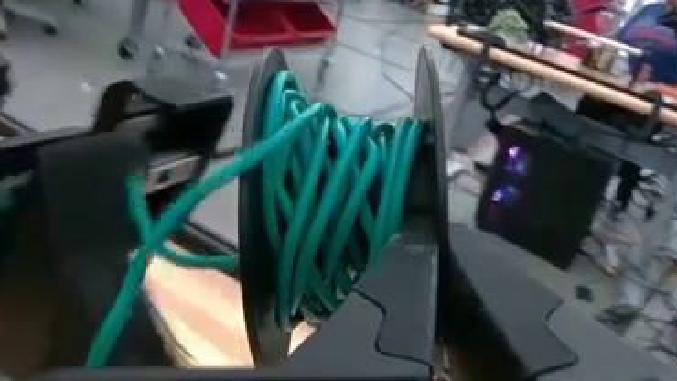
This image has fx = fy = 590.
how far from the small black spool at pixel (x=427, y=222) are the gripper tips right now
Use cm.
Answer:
1.0 cm
